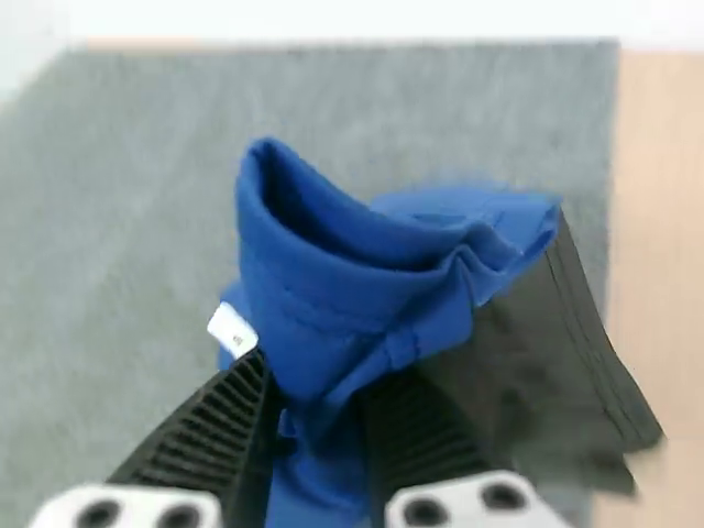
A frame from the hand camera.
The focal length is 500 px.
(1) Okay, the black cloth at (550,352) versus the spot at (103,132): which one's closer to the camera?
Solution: The black cloth at (550,352)
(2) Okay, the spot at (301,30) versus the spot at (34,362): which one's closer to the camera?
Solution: The spot at (34,362)
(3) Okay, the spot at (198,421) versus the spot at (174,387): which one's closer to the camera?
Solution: The spot at (198,421)
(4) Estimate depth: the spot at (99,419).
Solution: 28.9 cm
